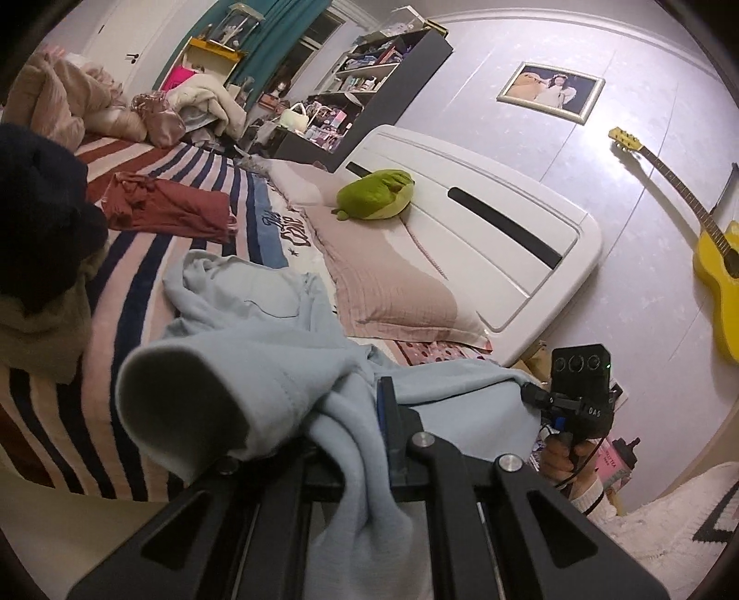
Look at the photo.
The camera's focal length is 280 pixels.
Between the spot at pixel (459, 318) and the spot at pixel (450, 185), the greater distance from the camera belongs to the spot at pixel (450, 185).
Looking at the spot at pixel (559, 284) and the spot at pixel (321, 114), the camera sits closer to the spot at pixel (559, 284).
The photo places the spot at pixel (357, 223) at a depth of 95.9 cm.
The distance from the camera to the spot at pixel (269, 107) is 231.0 cm.
